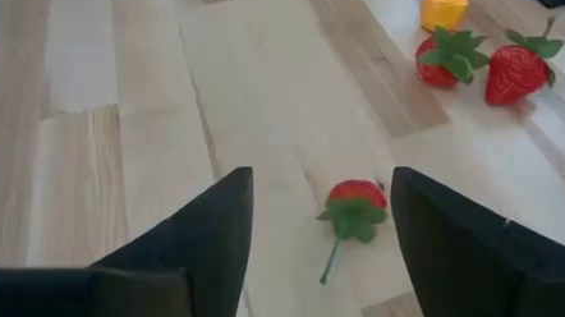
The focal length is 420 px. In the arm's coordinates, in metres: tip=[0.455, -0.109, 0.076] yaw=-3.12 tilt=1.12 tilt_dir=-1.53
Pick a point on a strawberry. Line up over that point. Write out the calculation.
Strawberry: at (520, 72)
Spot straight below the gripper: (323, 299)
Gap right in the image ≈ 0.113 m
Gap up in the image ≈ 0.110 m
Image right, in the arm's axes = (cos(yaw), sin(yaw)) = (cos(-3.12), sin(-3.12)) = (-1.000, -0.022)
Image up, in the arm's axes = (-sin(yaw), cos(yaw)) = (0.022, -1.000)
Move = gap right × image right + gap up × image up = 0.113 × (-1.000, -0.022) + 0.110 × (0.022, -1.000) = (-0.111, -0.112) m
Target = tip + move = (0.455, -0.109) + (-0.111, -0.112) = (0.344, -0.221) m
Length of the move = √((-0.111)² + (-0.112)²) = 0.158 m
Lined up already (within 0.02 m)? 0.158 ≥ 0.02, so no
